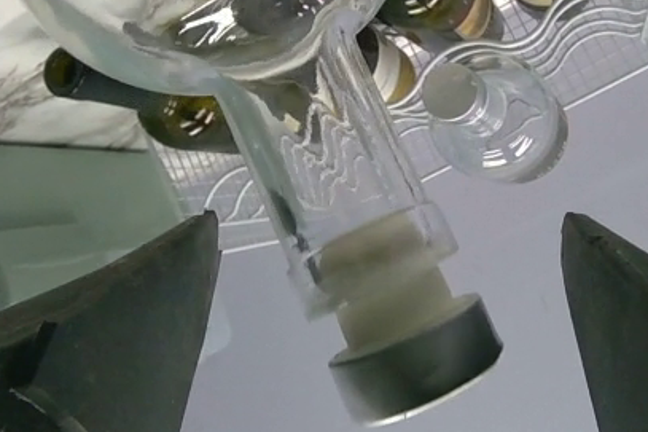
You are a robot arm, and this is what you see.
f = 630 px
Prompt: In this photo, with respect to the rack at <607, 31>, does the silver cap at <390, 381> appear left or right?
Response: left

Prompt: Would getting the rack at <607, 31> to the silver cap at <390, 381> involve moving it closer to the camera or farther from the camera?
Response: closer

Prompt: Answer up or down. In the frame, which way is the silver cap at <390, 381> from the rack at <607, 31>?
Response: down

